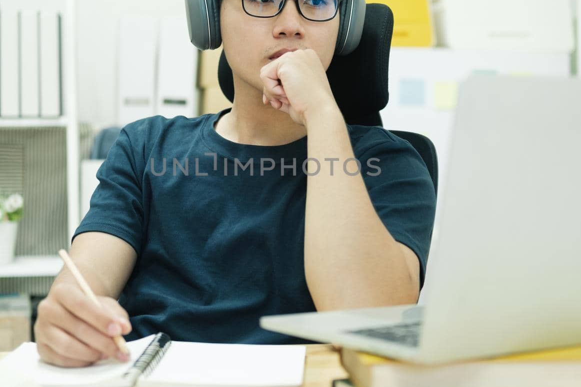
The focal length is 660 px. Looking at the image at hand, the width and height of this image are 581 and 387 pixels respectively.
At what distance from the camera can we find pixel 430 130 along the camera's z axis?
2305 mm

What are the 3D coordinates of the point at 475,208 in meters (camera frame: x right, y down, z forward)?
(0.12, 0.01, 0.42)

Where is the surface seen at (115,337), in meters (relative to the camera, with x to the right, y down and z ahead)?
(-0.17, 0.14, 0.66)

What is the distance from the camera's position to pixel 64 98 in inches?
77.4

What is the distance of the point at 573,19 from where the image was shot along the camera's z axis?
2.49 m

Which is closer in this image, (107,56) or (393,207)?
(393,207)

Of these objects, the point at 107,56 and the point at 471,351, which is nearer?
the point at 471,351

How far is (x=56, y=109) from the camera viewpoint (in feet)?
6.17

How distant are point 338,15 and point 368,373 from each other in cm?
70

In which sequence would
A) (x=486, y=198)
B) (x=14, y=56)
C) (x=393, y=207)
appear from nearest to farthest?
(x=486, y=198) < (x=393, y=207) < (x=14, y=56)

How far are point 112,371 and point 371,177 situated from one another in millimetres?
517

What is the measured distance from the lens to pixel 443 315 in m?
0.44

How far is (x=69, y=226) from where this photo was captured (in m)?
1.97

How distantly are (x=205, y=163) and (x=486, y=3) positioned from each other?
5.48 ft

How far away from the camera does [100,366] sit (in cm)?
67

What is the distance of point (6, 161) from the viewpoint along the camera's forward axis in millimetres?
2099

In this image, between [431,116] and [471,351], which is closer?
[471,351]

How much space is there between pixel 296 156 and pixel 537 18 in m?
1.70

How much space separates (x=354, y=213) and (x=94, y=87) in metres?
1.85

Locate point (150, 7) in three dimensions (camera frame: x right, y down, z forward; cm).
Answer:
(-53, -70, 243)

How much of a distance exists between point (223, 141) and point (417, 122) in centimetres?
135

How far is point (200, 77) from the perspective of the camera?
2.23 metres

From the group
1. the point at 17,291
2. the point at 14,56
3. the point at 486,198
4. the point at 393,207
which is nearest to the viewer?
the point at 486,198
